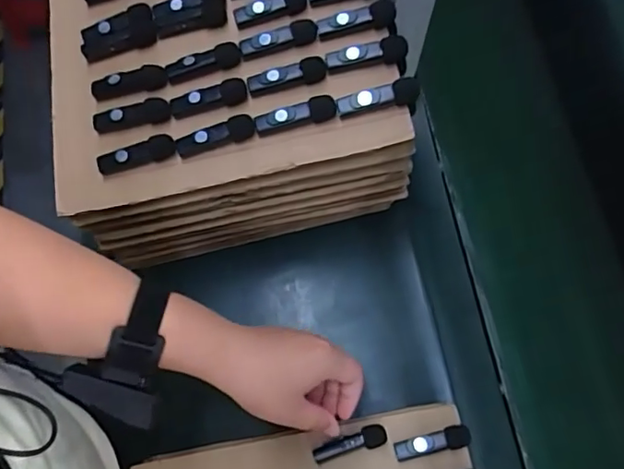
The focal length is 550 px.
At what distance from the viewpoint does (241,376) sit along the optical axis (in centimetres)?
38.7

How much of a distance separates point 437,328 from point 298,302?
147mm

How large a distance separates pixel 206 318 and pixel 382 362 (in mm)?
230

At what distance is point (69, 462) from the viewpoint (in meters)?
0.40

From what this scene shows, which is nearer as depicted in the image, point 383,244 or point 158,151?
point 158,151

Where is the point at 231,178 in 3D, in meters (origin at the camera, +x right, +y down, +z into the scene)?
(-0.064, -0.045, 0.436)

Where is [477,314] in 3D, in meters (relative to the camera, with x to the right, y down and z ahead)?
(0.169, 0.081, 0.557)

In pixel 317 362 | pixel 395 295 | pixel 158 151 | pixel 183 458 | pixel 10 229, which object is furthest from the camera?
pixel 395 295

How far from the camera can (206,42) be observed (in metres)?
0.48

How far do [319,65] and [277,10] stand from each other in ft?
0.22

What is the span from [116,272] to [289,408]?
157 millimetres

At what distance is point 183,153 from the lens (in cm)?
44.1

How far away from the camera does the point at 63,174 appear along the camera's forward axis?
17.43 inches

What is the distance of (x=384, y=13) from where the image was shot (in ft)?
1.46

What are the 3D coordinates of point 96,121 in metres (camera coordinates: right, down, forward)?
(-0.179, -0.094, 0.451)

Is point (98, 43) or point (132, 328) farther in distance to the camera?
point (98, 43)

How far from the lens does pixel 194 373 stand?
0.39 metres

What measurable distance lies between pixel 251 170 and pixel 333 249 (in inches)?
7.54

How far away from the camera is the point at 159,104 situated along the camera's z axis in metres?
0.45

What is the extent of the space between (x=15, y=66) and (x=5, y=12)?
0.563 feet

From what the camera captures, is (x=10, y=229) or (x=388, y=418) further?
(x=388, y=418)

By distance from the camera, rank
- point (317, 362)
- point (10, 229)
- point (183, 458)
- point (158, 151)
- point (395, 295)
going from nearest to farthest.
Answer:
point (10, 229)
point (317, 362)
point (158, 151)
point (183, 458)
point (395, 295)

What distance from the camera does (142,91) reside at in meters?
0.46
